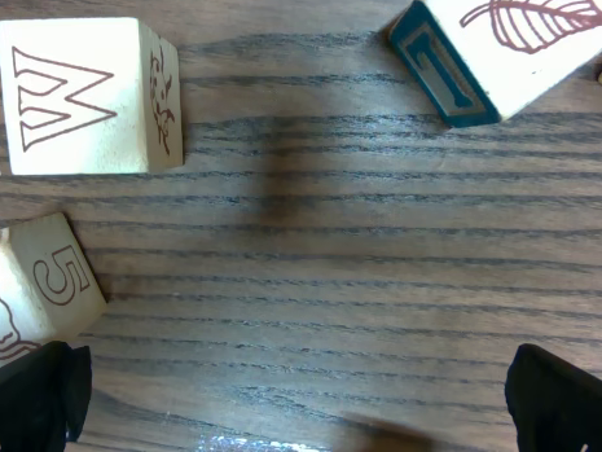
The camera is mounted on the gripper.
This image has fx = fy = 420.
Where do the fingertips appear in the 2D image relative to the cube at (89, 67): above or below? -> below
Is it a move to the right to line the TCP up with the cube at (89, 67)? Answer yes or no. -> no
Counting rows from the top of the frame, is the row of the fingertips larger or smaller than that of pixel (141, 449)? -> smaller
